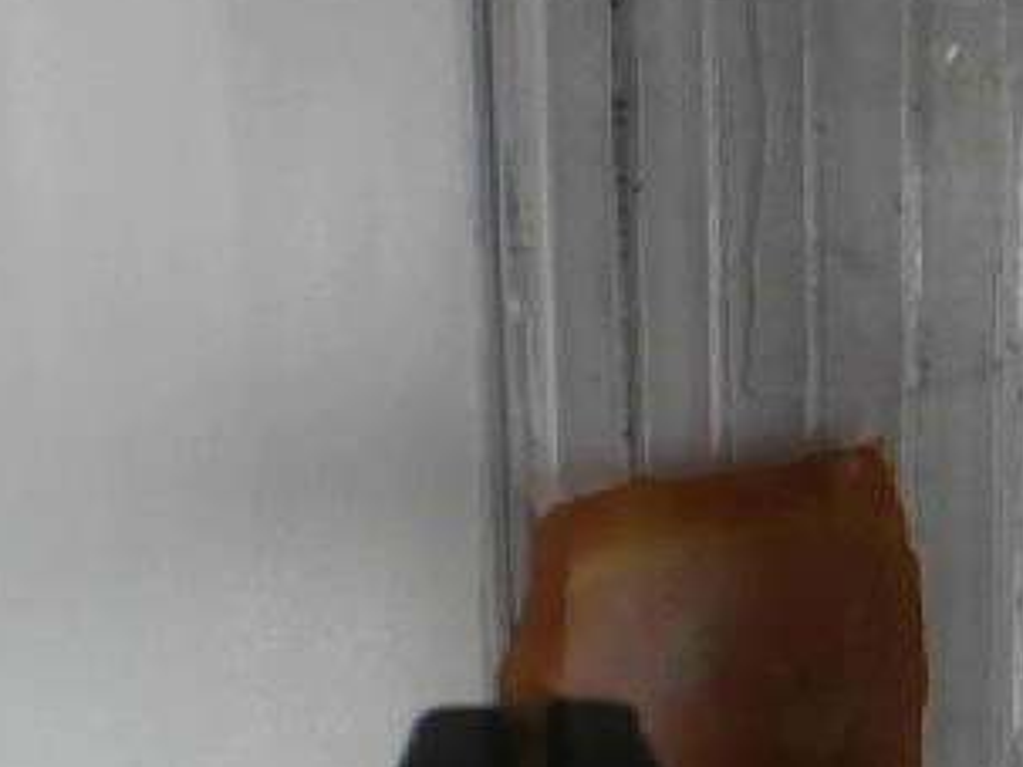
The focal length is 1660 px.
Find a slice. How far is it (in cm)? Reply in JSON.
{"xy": [741, 606], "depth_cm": 18.8}
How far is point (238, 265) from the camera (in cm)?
18.8
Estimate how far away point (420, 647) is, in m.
0.195
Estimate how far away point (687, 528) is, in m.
0.187
